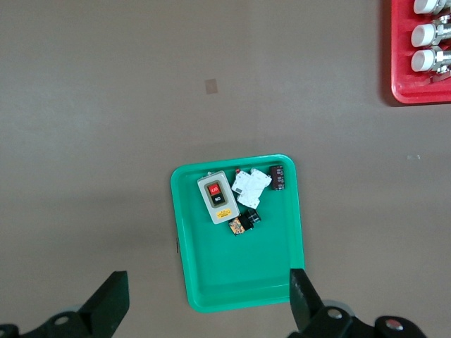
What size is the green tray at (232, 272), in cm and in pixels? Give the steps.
Real size ≈ 32.8 cm
Edges: (231, 160), (249, 306)
Size in the image = √((249 - 231)² + (306 - 160)²) = 147 px
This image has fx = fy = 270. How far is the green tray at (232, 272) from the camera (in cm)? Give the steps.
Distance from the camera = focal length · real size / size in the image = 270 · 32.8 / 147 = 60.2 cm
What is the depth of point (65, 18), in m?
0.549
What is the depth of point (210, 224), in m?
0.609
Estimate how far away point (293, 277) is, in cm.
14.0
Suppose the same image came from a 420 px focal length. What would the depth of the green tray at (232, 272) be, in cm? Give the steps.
Distance from the camera = focal length · real size / size in the image = 420 · 32.8 / 147 = 93.7 cm
